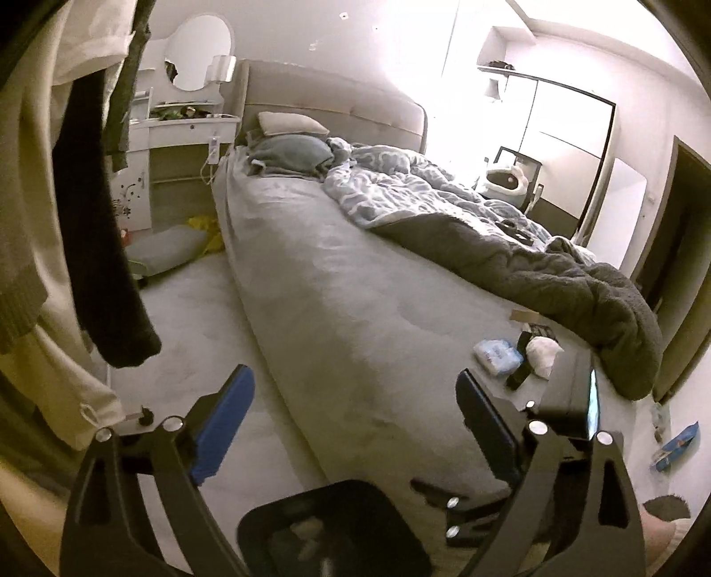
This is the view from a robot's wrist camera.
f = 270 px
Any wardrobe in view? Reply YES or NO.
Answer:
YES
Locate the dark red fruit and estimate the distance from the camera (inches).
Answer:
I don't see a dark red fruit.
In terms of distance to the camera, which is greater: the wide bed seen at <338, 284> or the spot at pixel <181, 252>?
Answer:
The spot at pixel <181, 252> is the more distant one.
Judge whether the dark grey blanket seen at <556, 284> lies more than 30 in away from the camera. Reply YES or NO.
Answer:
NO
